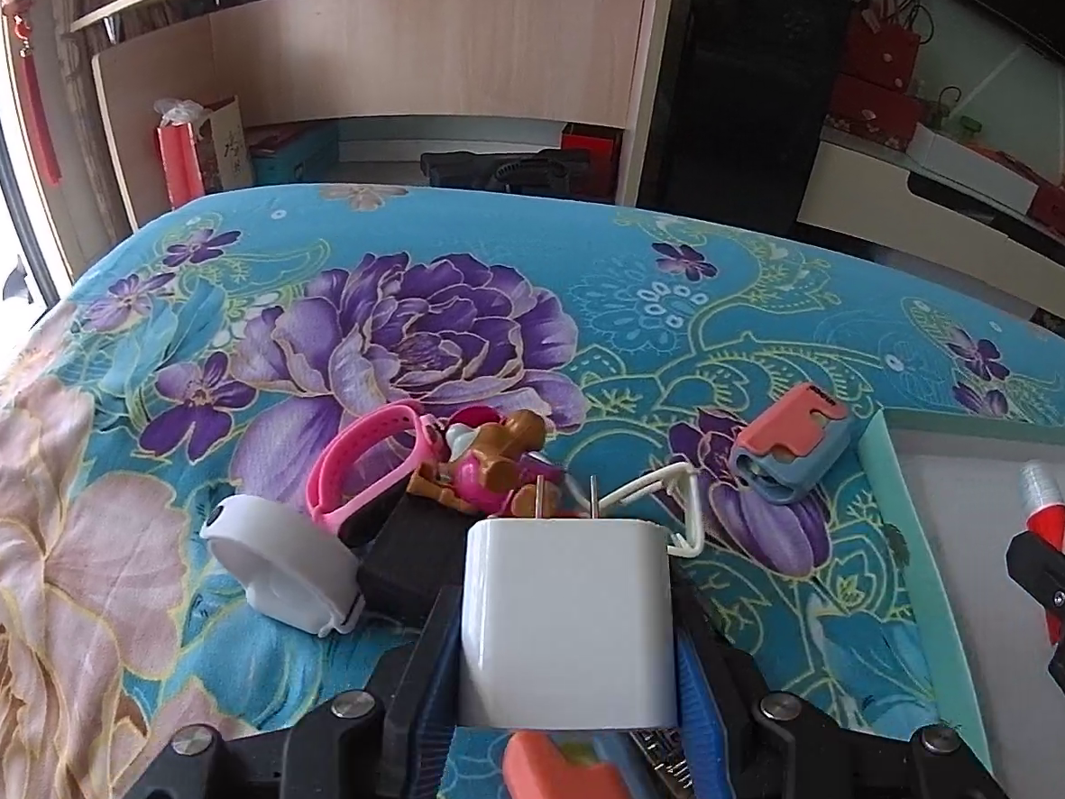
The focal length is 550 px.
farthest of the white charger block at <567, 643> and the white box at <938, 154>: The white box.
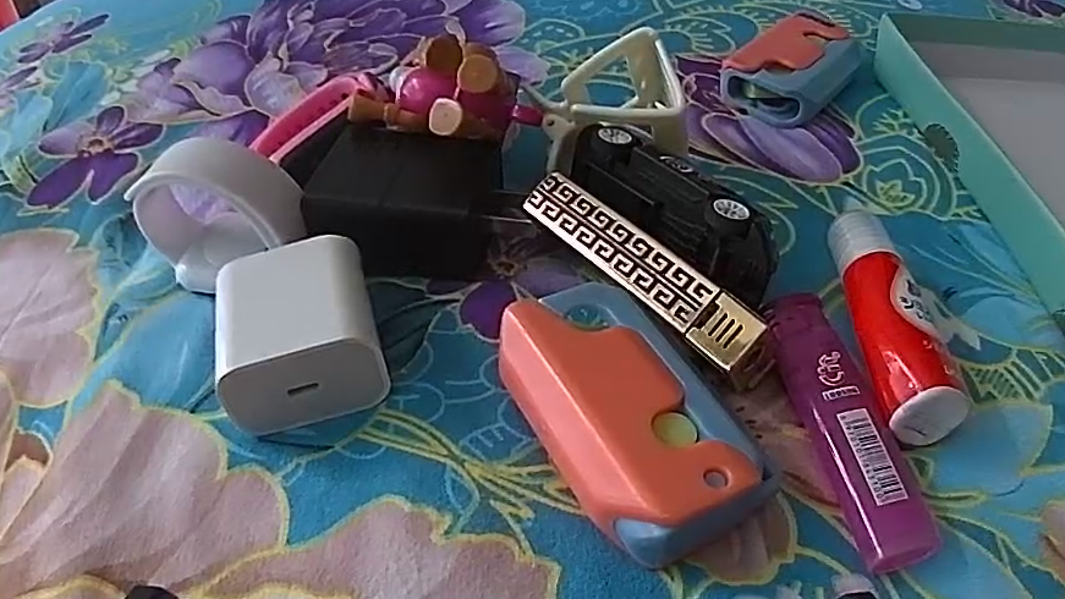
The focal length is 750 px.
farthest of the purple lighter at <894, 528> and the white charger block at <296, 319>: The white charger block.
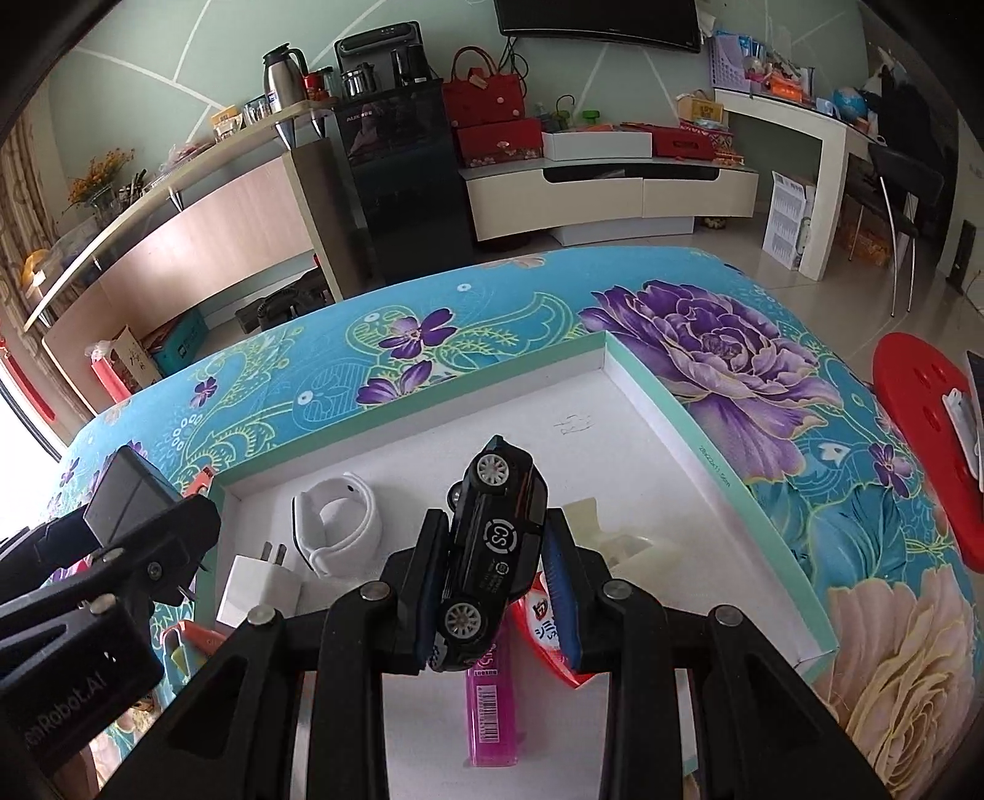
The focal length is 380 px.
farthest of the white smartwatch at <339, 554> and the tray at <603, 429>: The tray.
